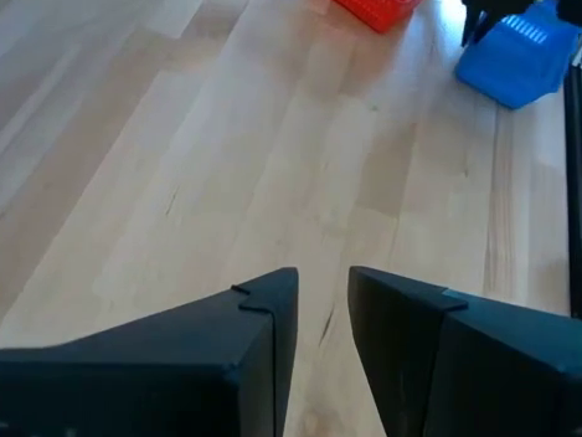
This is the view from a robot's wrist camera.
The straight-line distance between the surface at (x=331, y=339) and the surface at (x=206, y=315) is 302 millimetres.
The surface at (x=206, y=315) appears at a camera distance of 63 millimetres.
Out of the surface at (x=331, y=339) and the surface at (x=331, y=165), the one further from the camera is the surface at (x=331, y=165).
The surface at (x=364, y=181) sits 430 millimetres from the camera.
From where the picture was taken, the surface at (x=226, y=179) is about 393 millimetres away.
